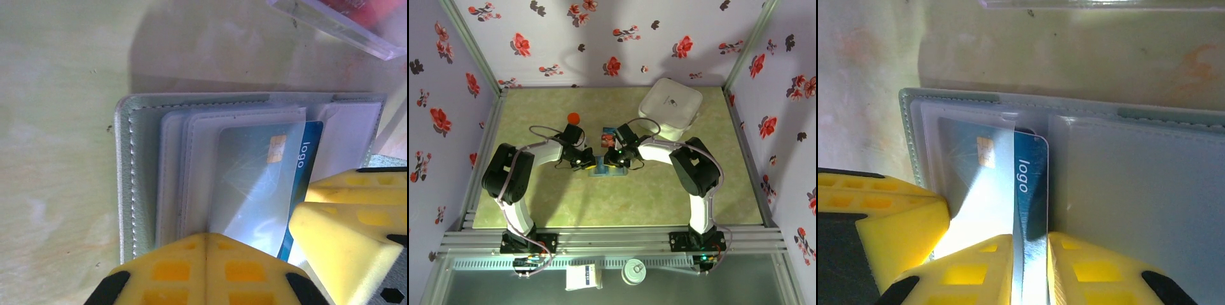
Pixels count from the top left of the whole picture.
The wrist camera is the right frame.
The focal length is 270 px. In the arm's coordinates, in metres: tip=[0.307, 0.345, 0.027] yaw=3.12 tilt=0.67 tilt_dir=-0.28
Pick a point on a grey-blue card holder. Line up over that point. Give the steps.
Grey-blue card holder: pixel (1145, 182)
Where the gripper would land: (1033, 242)
Error right in the picture ~ 0.032 m
Error up in the picture ~ 0.028 m
Picture right, in the arm's axes = (cos(yaw), sin(yaw)) = (cos(3.12), sin(3.12)) = (-1.000, 0.022)
Picture up, in the arm's axes = (-sin(yaw), cos(yaw)) = (-0.022, -1.000)
Move = error right * picture right + error up * picture up = 0.032 * (-1.000, 0.022) + 0.028 * (-0.022, -1.000) = (-0.033, -0.027) m
Goal = tip + move = (0.307, 0.345) + (-0.033, -0.027) = (0.274, 0.318) m
Length of the move = sqrt((-0.033)**2 + (-0.027)**2) = 0.043 m
Already lined up (within 0.02 m)? 0.043 >= 0.02, so no
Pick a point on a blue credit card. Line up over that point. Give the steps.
Blue credit card: pixel (1032, 175)
Where the gripper would land: (1033, 242)
Error right in the picture ~ 0.000 m
Error up in the picture ~ 0.026 m
Picture right, in the arm's axes = (cos(yaw), sin(yaw)) = (cos(3.12), sin(3.12)) = (-1.000, 0.022)
Picture up, in the arm's axes = (-sin(yaw), cos(yaw)) = (-0.022, -1.000)
Move = error right * picture right + error up * picture up = 0.000 * (-1.000, 0.022) + 0.026 * (-0.022, -1.000) = (-0.001, -0.026) m
Goal = tip + move = (0.307, 0.345) + (-0.001, -0.026) = (0.306, 0.319) m
Length of the move = sqrt((-0.001)**2 + (-0.026)**2) = 0.026 m
Already lined up (within 0.02 m)? 0.026 >= 0.02, so no
